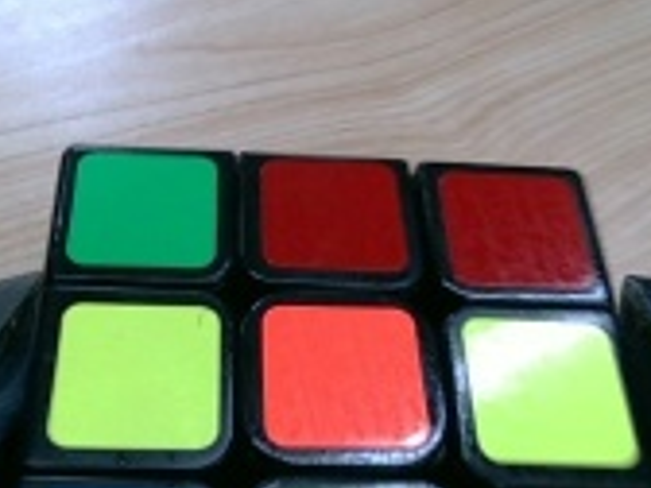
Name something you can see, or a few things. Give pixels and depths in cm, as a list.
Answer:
- cube [342, 435]: 7.5 cm

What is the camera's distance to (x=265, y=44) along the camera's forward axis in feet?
0.615

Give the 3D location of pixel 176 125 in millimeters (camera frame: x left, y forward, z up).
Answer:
(30, 170, 23)

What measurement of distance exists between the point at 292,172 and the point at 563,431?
39mm

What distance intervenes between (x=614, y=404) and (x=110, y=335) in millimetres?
48

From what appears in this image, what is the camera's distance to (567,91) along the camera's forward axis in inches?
7.55

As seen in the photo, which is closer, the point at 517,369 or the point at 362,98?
the point at 517,369

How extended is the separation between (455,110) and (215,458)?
12.5 cm

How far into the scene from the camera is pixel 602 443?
0.077 metres

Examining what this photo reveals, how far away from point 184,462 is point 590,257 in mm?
48

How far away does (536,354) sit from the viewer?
0.271 feet

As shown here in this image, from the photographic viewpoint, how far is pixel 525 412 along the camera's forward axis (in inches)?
3.08

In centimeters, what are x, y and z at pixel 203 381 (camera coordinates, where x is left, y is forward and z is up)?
(1.2, 7.8, -1.3)

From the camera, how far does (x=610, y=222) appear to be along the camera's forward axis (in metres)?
0.170

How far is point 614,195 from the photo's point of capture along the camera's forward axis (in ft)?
0.572

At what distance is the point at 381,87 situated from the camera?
18.4 centimetres

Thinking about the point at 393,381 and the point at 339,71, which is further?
the point at 339,71
